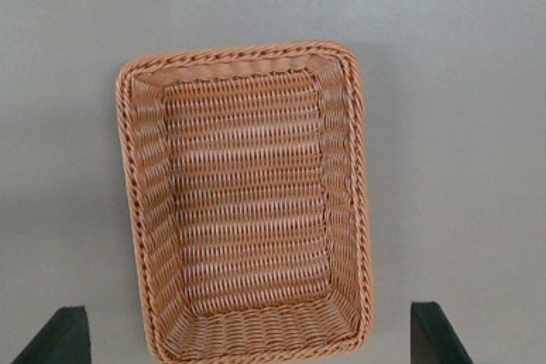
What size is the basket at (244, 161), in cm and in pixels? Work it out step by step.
True size ≈ 33.0 cm
Opposite edges: (235, 49), (262, 361)
Size in the image = √((262 − 235)² + (361 − 49)²) = 313 px
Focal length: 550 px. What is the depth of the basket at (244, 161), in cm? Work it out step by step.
Distance = focal length × true size ÷ size in the image = 550 × 33.0 ÷ 313 = 58.0 cm
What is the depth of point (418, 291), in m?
0.640
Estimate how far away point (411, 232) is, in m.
0.629
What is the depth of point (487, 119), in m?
0.614
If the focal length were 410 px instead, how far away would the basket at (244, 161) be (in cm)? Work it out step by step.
Distance = focal length × true size ÷ size in the image = 410 × 33.0 ÷ 313 = 43.2 cm
